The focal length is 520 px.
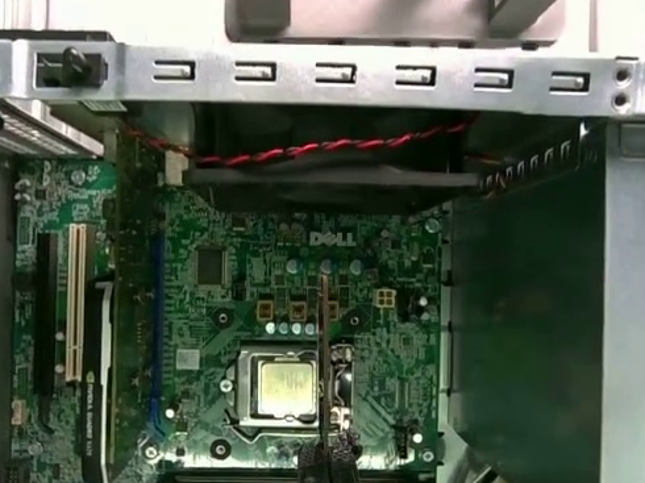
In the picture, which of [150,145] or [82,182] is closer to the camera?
[150,145]

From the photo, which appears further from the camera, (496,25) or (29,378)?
(496,25)

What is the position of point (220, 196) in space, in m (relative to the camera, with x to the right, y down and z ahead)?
(-0.041, -0.018, 0.209)

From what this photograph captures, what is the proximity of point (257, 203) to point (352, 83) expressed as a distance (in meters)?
0.089

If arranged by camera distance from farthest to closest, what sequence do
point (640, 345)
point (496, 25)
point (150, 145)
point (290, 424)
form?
1. point (496, 25)
2. point (290, 424)
3. point (150, 145)
4. point (640, 345)

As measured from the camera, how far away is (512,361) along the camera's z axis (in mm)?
227

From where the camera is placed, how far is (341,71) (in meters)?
0.146

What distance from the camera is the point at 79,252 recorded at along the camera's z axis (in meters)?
0.277

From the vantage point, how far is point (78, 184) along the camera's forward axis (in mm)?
292

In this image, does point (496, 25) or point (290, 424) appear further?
point (496, 25)

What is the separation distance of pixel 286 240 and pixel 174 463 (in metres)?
0.143

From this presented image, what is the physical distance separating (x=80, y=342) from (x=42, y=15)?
0.198m

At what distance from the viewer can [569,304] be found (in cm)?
18.4

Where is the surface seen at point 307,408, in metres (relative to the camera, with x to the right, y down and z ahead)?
(-0.009, 0.094, 0.291)

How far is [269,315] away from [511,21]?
0.222 metres

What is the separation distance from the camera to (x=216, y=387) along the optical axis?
0.962 feet

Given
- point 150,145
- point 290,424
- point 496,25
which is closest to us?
point 150,145

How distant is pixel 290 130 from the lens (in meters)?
0.159

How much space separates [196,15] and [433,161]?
21.9 cm

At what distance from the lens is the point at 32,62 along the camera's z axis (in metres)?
0.139

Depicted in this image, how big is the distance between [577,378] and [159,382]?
0.210 metres

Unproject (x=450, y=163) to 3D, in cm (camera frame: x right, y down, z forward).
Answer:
(3.9, -2.4, 16.5)

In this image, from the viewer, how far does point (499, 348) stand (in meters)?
0.242
